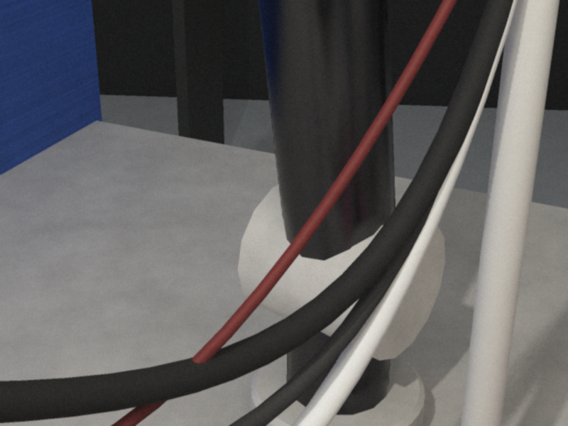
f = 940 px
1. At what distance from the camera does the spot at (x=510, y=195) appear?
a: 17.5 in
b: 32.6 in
a
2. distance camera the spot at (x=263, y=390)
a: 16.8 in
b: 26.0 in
b
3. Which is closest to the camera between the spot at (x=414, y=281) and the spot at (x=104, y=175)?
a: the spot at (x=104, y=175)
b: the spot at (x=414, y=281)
b
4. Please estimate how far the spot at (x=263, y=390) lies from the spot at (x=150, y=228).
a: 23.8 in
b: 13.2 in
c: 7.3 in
b
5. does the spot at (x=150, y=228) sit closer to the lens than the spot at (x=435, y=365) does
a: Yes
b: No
b
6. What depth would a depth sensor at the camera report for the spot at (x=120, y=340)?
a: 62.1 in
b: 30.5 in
b
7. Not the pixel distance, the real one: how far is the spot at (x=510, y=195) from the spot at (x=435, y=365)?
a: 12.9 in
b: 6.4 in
a
